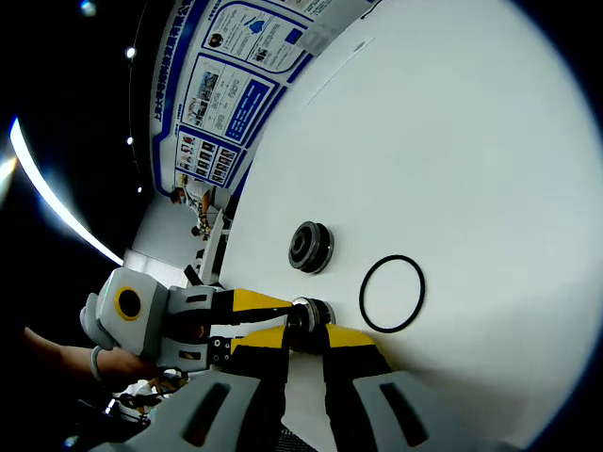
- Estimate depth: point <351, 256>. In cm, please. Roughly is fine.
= 14
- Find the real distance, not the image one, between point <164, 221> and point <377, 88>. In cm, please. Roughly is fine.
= 469
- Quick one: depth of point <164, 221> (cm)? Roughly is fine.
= 362
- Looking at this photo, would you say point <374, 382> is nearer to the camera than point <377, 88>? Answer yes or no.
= Yes.
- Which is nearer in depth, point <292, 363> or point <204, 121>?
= point <292, 363>
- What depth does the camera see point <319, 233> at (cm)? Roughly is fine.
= 15
